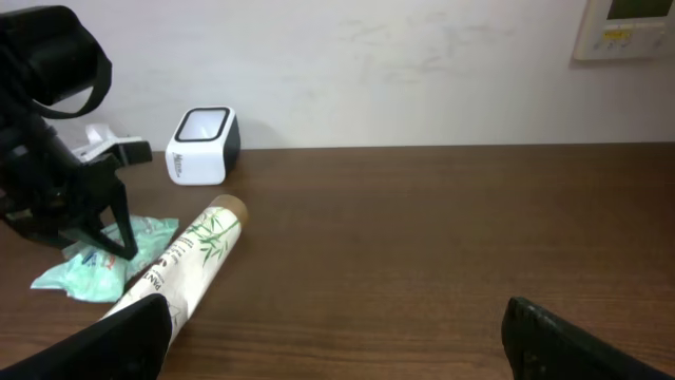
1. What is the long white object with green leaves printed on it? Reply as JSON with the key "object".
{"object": "tube"}
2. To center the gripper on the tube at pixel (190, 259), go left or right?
left
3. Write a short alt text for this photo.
A black robotic device reaches in from the left over a few items on a dark wooden table against a pale wall.
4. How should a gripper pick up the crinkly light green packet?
Pinch it gently by an edge or a fold, since it looks soft and could tear or slip.
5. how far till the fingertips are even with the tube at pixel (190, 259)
16.6 cm
